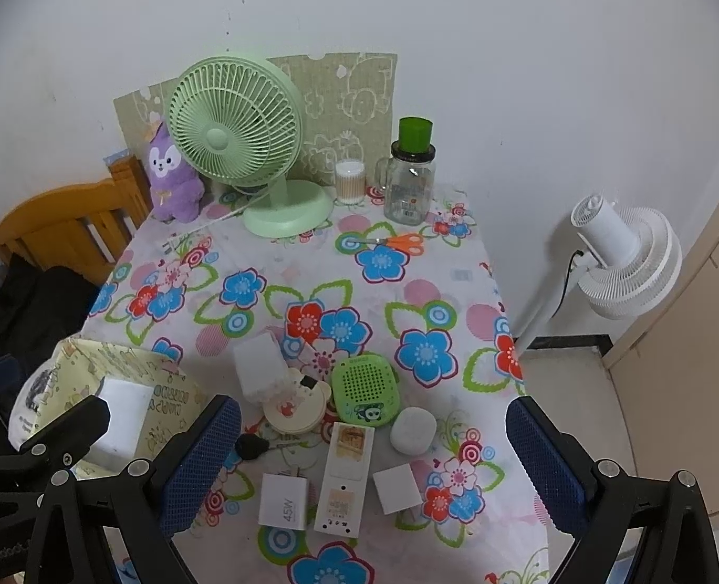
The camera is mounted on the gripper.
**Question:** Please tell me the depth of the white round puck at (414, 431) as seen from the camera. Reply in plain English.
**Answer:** 0.317 m, roughly.

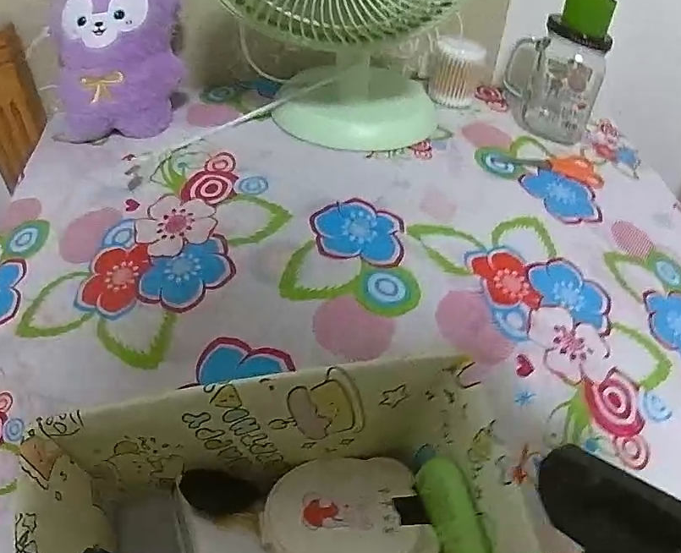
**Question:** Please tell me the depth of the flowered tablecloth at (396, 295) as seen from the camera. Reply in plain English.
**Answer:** 0.369 m, roughly.

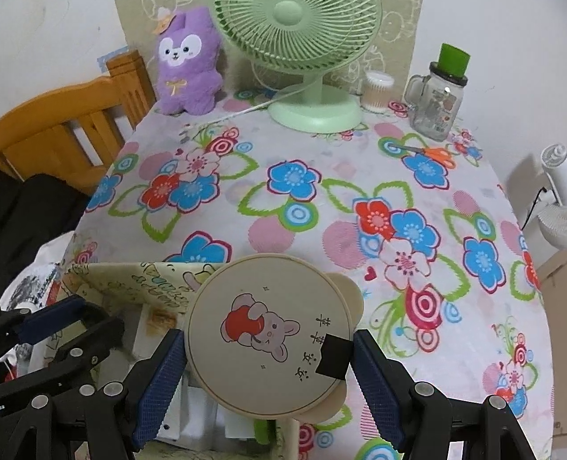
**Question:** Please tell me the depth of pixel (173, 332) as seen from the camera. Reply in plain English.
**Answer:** 0.103 m, roughly.

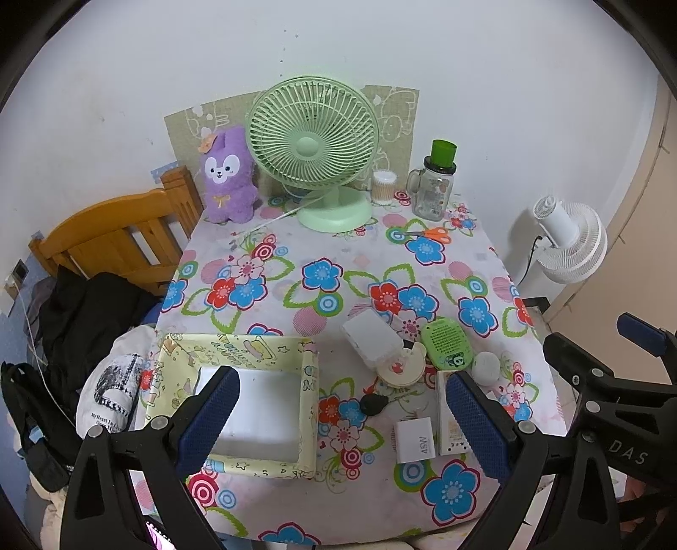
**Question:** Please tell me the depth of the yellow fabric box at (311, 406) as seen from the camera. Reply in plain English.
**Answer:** 0.245 m, roughly.

